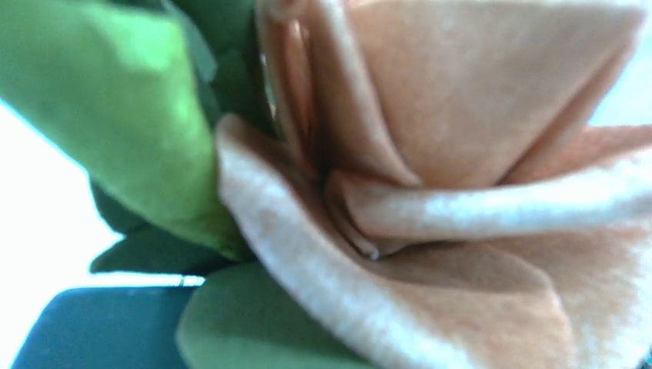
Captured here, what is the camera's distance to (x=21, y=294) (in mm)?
296

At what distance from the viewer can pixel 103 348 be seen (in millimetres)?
30

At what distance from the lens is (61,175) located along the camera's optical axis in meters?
0.33

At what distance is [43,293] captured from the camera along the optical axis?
32.2cm

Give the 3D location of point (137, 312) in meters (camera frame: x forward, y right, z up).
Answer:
(0.032, -0.018, -0.012)

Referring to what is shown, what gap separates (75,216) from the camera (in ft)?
1.17

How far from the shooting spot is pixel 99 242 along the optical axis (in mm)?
398

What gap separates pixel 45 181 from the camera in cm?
31.1

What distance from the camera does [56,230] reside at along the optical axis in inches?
13.02

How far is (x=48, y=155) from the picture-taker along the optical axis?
0.31 metres
